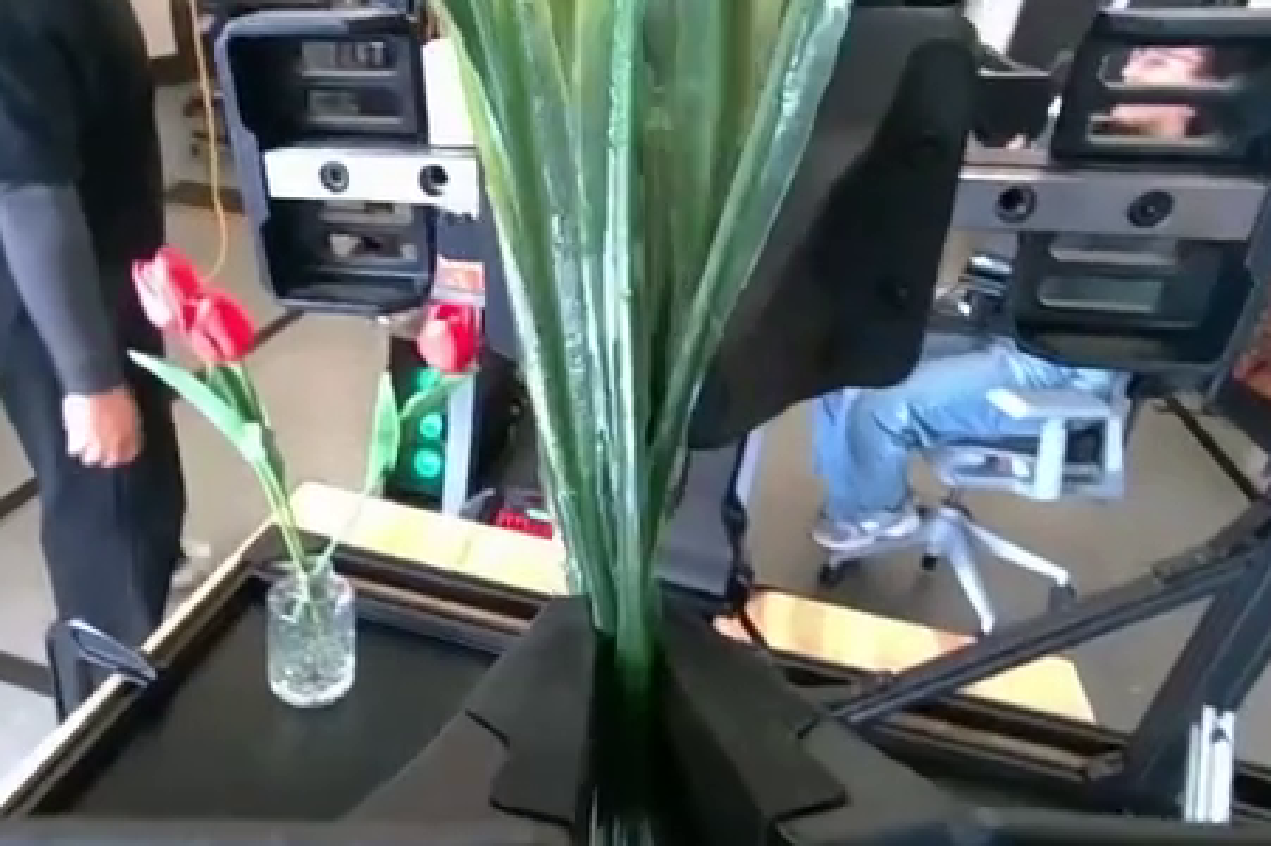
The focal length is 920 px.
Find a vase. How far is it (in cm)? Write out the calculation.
Location: (308, 596)
Edge pixels: (269, 635), (356, 635)
Span in pixels = 356 - 269 = 87 px
Actual span ~ 6.3 cm
Distance = focal length * actual span / span in pixels = 920 * 6.3 / 87 = 66.6 cm
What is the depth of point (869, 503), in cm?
225.1
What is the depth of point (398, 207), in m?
0.178
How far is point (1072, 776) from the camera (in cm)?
67.9
